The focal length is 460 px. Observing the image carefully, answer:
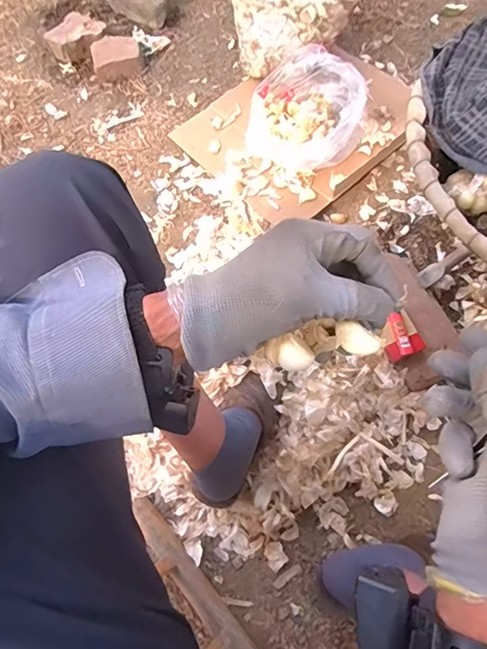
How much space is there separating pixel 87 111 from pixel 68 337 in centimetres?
101.0

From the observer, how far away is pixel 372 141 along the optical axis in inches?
39.14

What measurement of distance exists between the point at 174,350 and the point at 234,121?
0.90m

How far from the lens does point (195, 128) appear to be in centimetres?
104.6

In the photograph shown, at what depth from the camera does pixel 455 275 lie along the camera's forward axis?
0.89m

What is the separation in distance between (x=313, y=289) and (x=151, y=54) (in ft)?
3.70

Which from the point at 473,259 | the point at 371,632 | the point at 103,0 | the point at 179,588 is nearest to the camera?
the point at 371,632

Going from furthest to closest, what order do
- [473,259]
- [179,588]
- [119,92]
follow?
[119,92], [473,259], [179,588]

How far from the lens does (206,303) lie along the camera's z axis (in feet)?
0.89

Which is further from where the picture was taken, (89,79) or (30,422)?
(89,79)

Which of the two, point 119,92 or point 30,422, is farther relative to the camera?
point 119,92

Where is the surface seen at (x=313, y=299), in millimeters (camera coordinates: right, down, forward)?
(42, -15, 278)

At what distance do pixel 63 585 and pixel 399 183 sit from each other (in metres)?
0.94

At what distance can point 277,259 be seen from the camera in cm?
28.3

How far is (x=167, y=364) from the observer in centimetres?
28.9

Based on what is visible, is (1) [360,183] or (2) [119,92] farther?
(2) [119,92]

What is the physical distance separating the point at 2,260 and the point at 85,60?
3.448 ft

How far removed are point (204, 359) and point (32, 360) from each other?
10.1 centimetres

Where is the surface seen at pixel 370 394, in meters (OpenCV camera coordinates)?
(0.209, 0.116, 0.753)

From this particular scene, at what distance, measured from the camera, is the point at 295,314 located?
27.8 centimetres

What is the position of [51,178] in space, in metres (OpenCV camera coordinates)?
(-0.139, -0.106, 0.331)

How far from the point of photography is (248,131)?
98.2 centimetres

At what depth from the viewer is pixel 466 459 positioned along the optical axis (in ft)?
0.90
